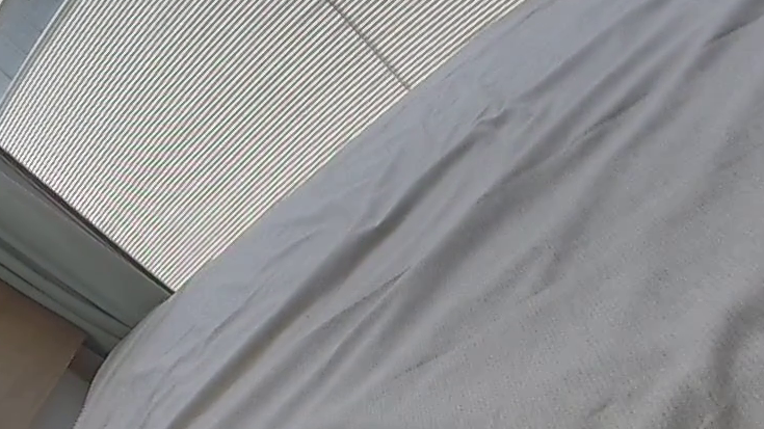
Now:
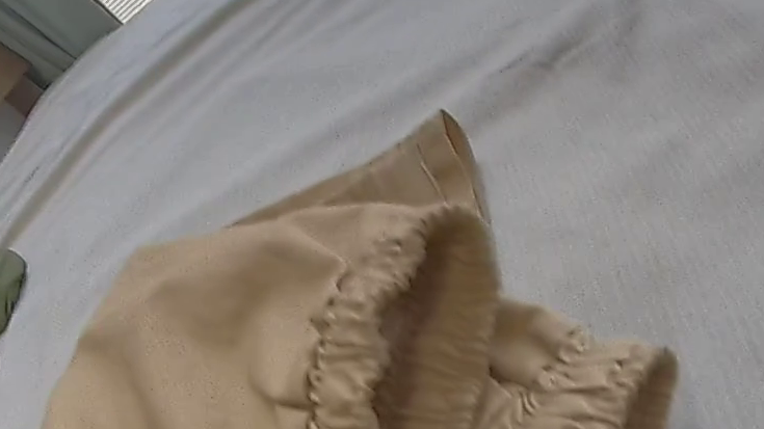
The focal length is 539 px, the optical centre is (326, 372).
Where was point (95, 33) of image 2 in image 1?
[147, 303]
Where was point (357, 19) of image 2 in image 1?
[424, 363]
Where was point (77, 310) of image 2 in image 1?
out of view
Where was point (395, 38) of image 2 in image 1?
[473, 403]
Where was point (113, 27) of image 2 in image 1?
[164, 297]
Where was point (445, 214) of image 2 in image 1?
out of view
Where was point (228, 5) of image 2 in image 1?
[281, 313]
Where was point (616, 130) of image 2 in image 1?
out of view
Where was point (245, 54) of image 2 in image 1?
[312, 385]
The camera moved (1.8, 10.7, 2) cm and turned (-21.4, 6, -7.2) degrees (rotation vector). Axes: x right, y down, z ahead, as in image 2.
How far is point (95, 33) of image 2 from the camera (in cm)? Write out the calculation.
Match in image 1: (147, 303)
Lens distortion: too large to triangulate
Depth by eye ~ 112.7 cm
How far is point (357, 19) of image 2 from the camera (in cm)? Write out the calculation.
Match in image 1: (424, 363)
Lens distortion: too large to triangulate
Depth by eye ~ 33.3 cm
